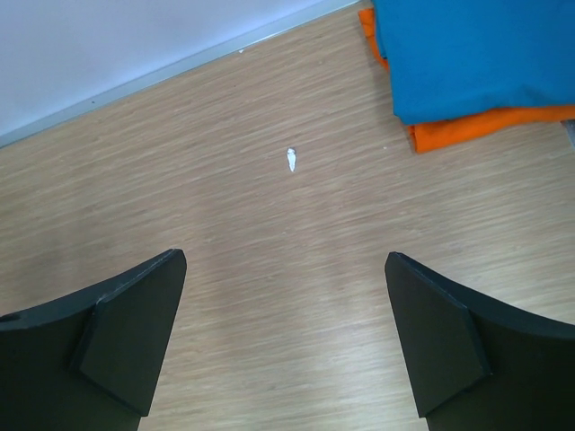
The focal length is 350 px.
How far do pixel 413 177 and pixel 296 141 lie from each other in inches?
5.99

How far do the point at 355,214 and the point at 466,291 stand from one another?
0.323 metres

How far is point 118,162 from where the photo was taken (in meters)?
0.528

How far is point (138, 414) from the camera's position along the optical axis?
0.107 m

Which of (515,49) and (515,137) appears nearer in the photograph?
(515,49)

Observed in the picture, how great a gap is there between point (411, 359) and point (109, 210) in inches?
19.86

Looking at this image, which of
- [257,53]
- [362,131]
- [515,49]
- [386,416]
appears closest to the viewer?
[515,49]

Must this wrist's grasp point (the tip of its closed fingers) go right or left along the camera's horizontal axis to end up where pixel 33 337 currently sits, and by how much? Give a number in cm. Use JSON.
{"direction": "left", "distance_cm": 4.3}

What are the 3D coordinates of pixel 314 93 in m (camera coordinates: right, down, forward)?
(0.033, -0.160, 0.463)

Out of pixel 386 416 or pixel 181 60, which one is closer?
pixel 386 416

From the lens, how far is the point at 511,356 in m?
0.065

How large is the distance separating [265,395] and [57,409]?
375 mm

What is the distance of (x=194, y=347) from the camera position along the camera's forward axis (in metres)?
0.441

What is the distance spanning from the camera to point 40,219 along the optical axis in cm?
54.7

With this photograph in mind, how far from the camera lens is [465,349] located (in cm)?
8.2

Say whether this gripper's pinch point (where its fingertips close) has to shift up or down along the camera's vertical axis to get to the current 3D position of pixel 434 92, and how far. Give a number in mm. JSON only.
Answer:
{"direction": "up", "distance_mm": 141}

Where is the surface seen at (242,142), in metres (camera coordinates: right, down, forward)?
(-0.063, -0.099, 0.478)

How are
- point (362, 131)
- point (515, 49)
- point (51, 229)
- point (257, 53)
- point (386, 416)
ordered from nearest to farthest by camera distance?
point (515, 49), point (386, 416), point (362, 131), point (257, 53), point (51, 229)

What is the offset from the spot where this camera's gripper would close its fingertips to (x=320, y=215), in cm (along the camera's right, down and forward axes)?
(4.1, -1.7, 28.1)

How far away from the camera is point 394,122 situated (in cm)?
42.7

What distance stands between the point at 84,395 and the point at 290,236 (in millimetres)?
360

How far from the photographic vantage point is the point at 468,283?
374 millimetres

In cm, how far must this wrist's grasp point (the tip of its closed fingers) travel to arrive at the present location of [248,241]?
30.3

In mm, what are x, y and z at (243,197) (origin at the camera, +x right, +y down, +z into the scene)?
(-59, -23, 462)

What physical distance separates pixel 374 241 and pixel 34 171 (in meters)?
0.549

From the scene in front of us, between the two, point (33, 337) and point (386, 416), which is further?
point (386, 416)

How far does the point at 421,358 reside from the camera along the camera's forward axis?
109 mm
